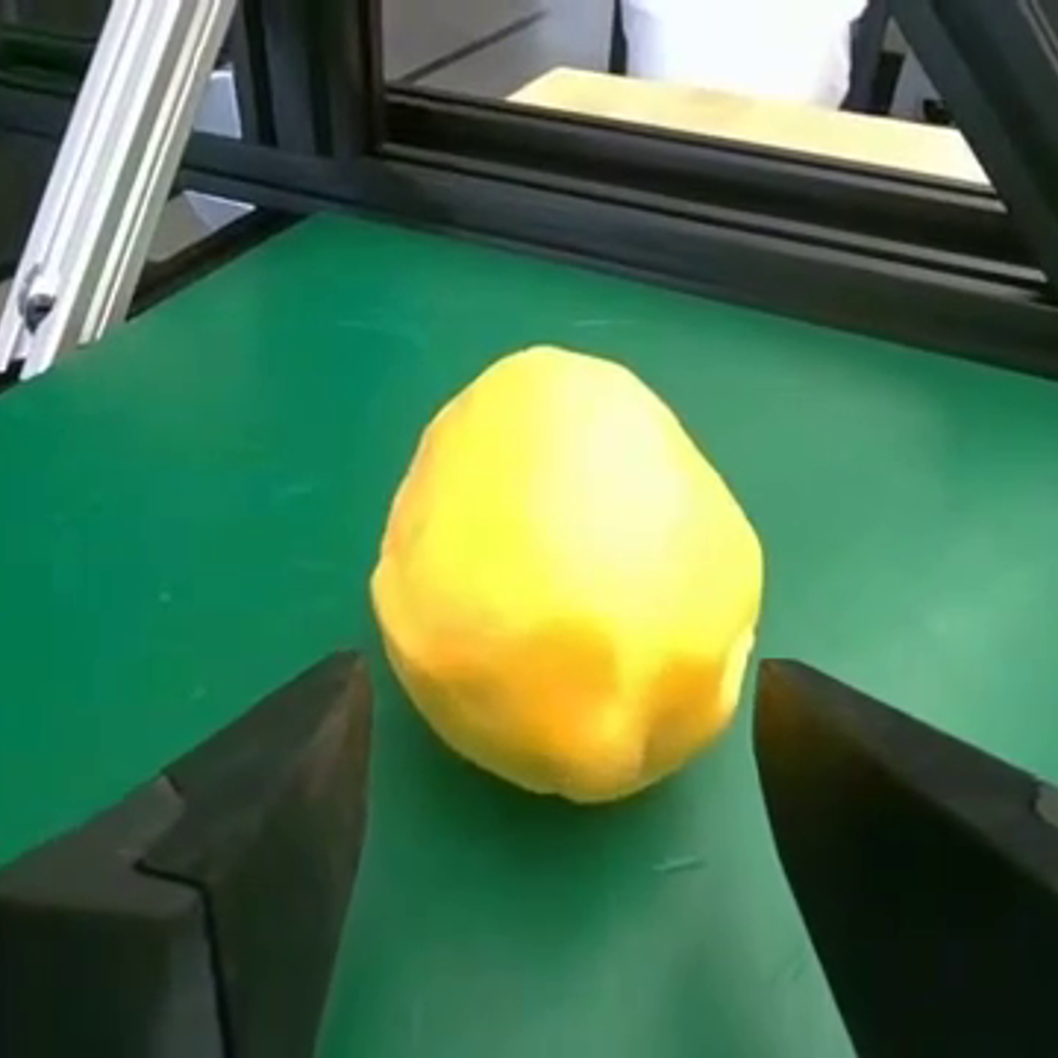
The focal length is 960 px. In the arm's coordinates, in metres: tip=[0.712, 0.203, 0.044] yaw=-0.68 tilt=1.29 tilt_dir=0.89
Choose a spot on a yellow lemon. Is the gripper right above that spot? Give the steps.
Yellow lemon: pixel (568, 577)
Spot straight below the gripper: (573, 695)
Offset right in the image ≈ -0.001 m
Offset up in the image ≈ 0.006 m
Image right, in the arm's axes = (cos(yaw), sin(yaw)) = (cos(-0.68), sin(-0.68)) = (0.778, -0.629)
Image up, in the arm's axes = (-sin(yaw), cos(yaw)) = (0.629, 0.778)
Move = offset right * image right + offset up * image up = -0.001 * (0.778, -0.629) + 0.006 * (0.629, 0.778) = (0.003, 0.005) m
Target = tip + move = (0.712, 0.203) + (0.003, 0.005) = (0.715, 0.208) m
Distance to move = sqrt(0.003^2 + 0.005^2) = 0.006 m
Lined up (within 0.02 m)? 0.006 < 0.02, so yes
